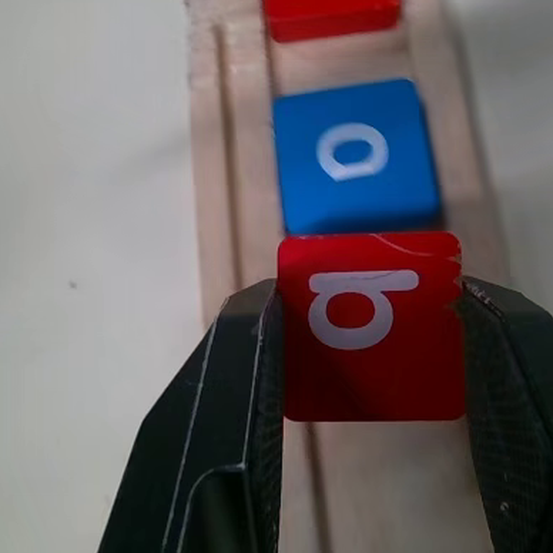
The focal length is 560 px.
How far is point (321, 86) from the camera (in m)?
0.147
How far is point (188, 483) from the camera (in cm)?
5.9
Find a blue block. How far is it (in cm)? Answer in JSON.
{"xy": [354, 153], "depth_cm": 12.6}
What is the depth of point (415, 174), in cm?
12.3
